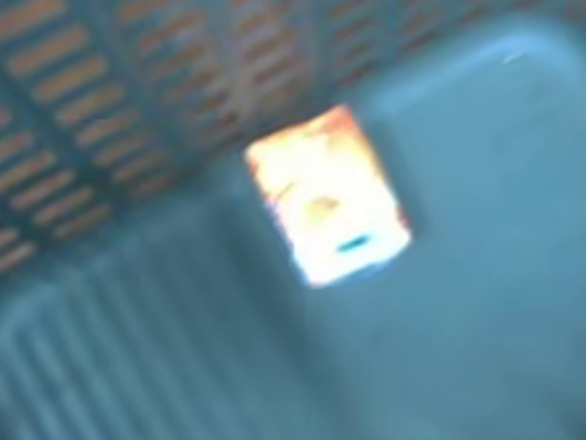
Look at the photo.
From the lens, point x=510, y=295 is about 435 millimeters away.
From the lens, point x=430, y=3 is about 402 millimeters away.
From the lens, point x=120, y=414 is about 434 millimeters away.
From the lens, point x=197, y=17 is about 320 millimeters away.
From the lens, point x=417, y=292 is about 438 millimeters away.
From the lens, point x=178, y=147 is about 409 millimeters away.
